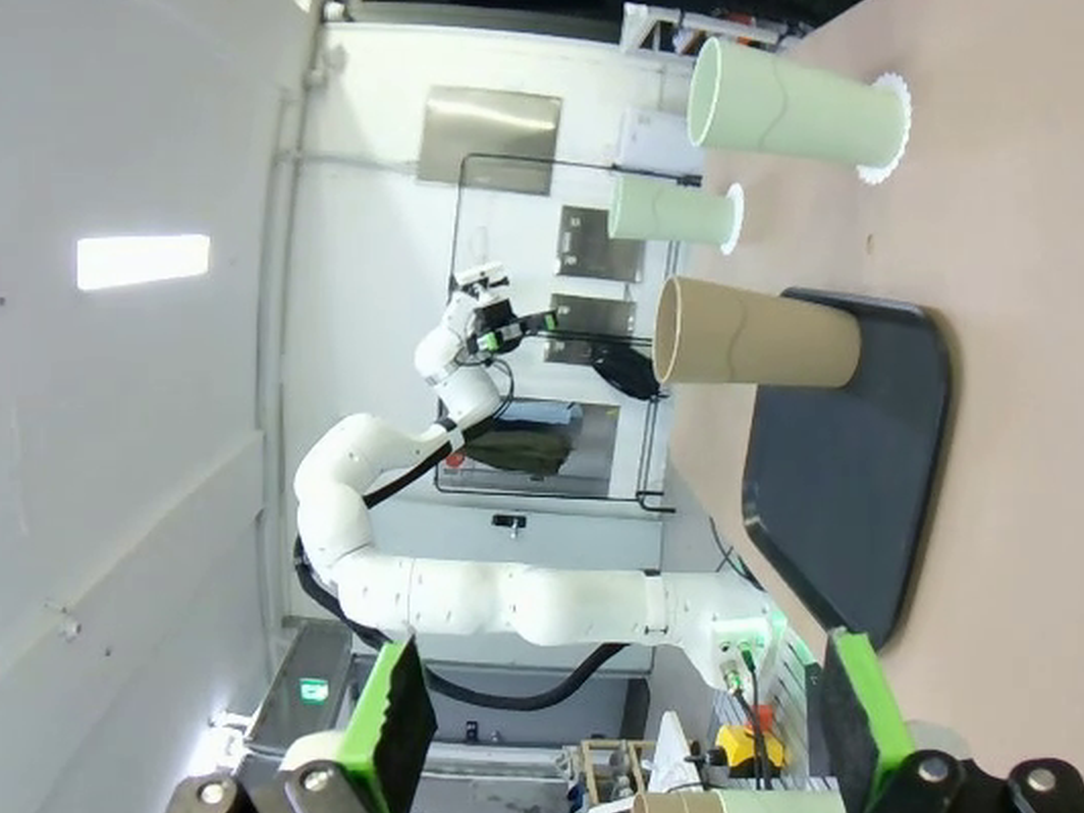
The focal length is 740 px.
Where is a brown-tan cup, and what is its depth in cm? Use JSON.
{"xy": [720, 335], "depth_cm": 54.7}
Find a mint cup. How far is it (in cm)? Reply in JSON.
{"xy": [752, 102], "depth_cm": 48.3}
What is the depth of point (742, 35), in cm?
273.9
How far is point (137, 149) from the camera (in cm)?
224.5
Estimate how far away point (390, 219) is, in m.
4.047
